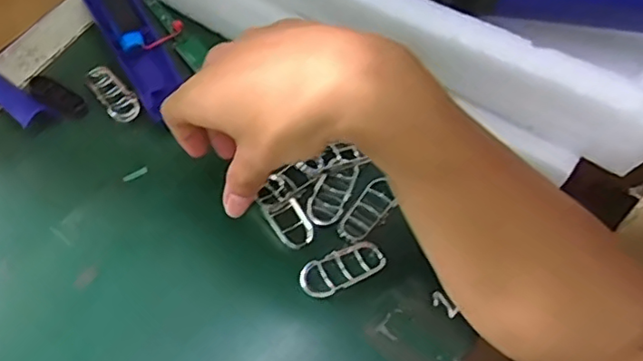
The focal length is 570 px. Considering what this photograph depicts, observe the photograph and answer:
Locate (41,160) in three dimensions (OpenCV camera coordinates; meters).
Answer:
(-0.192, -0.014, 0.362)

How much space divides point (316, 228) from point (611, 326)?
0.155 metres

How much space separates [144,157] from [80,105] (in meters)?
0.068

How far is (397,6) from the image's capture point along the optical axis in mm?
355

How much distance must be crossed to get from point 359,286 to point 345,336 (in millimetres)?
33

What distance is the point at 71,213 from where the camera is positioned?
1.131 ft

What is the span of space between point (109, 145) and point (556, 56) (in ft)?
0.889

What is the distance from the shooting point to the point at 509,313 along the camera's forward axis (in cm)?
32.0

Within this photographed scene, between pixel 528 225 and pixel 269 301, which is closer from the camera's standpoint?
pixel 528 225

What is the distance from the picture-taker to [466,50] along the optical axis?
349mm

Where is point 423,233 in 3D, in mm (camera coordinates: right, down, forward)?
(49, 27, 314)

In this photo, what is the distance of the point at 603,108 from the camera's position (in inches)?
13.41

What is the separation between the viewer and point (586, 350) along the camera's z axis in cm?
33.1

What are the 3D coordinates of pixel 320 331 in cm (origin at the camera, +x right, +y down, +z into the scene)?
(-0.3, 8.6, 33.4)

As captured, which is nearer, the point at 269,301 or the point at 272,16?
the point at 269,301

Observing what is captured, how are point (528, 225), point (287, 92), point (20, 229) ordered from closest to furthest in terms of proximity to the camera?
1. point (287, 92)
2. point (528, 225)
3. point (20, 229)

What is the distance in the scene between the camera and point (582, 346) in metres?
0.330

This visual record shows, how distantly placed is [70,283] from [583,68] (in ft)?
1.009

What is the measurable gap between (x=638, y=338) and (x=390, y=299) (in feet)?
0.386

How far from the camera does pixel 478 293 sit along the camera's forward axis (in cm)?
31.8

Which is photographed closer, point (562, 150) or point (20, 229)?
point (20, 229)

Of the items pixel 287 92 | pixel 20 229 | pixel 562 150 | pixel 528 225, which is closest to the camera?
pixel 287 92

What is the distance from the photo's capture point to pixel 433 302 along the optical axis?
35.8cm
